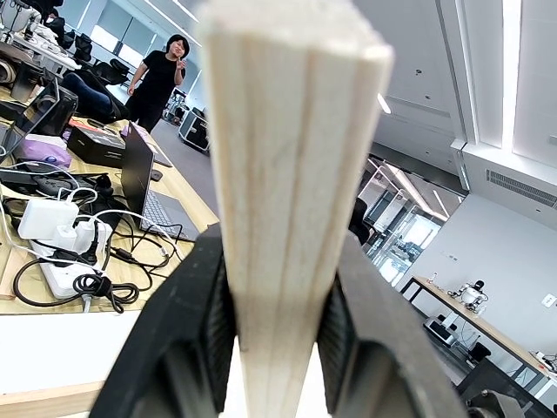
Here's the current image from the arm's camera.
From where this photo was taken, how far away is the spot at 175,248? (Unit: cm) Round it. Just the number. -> 81
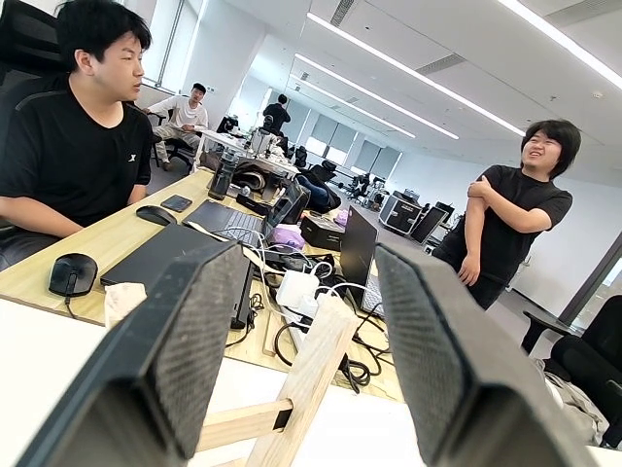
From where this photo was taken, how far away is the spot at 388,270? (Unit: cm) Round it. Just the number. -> 9
